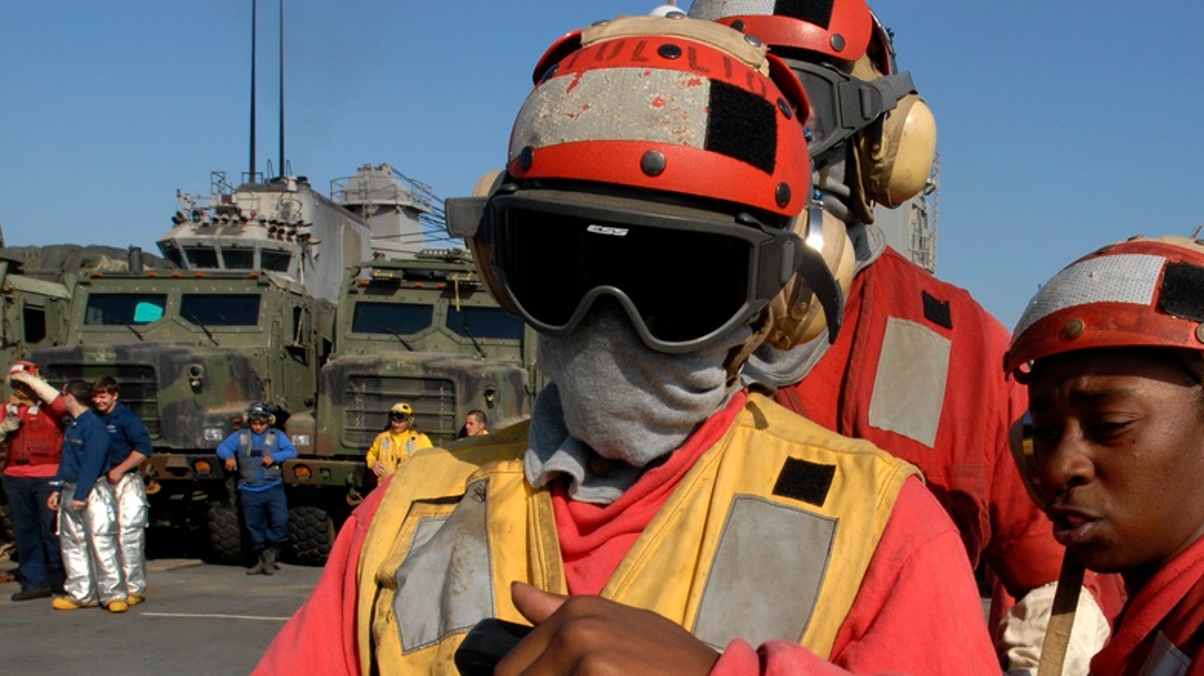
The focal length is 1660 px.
What is the distance between the camera and the reflective tape on helmet near <1097, 286>?
=> 1.31 metres.
Tell me the distance from the camera to the red and white helmet near <660, 191>.
=> 1.19 metres.
How far does the spot at pixel <1170, 516> sit from the red and white helmet near <660, 191>?
=> 0.48 metres.
What distance separates the spot at pixel <914, 354> from the camera?
=> 1.94 metres.
I need the actual distance from the spot at pixel <914, 354> to the reflective tape on helmet near <1097, 286>, not the on-screen one.
=> 0.64 metres.
